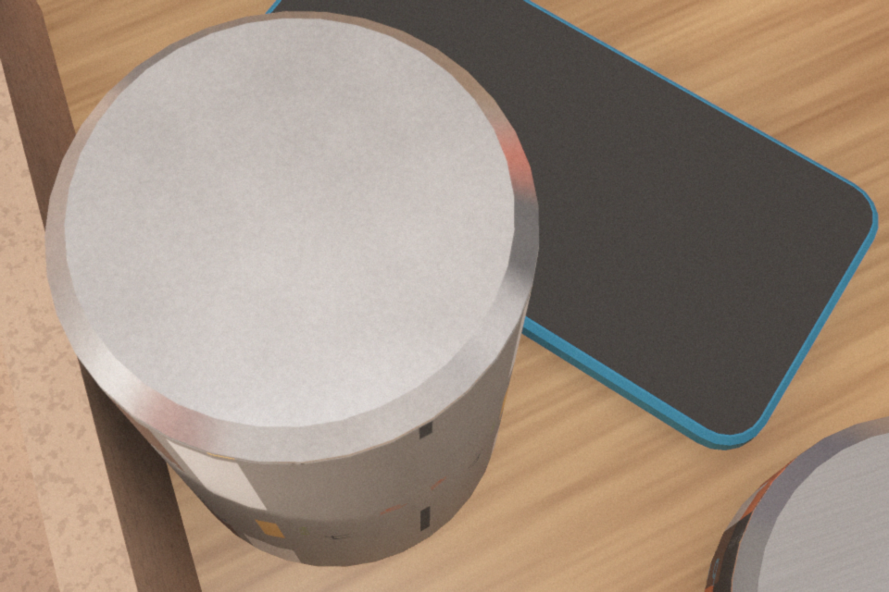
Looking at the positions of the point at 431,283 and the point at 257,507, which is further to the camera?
the point at 257,507

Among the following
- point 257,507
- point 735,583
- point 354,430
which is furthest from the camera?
point 735,583

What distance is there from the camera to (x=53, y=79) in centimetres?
29.5

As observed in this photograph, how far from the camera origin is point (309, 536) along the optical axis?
22.6cm

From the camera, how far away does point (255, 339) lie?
0.560 ft

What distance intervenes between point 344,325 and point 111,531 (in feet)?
0.189

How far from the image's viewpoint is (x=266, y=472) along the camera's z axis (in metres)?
0.175

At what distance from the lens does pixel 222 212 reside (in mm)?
178

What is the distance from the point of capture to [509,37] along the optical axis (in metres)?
0.308

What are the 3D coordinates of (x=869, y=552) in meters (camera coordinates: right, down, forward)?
(0.083, 0.050, 0.236)

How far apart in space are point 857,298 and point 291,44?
16.7 cm

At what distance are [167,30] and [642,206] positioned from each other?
132 millimetres

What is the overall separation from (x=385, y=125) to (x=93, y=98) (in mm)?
151

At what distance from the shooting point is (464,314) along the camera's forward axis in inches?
6.80

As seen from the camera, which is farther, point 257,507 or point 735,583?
point 735,583

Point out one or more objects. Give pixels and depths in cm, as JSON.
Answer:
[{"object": "can", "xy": [302, 276], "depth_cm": 17.4}]

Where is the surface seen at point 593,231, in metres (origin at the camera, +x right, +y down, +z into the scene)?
(0.035, -0.015, 0.289)

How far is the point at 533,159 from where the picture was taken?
0.295 meters
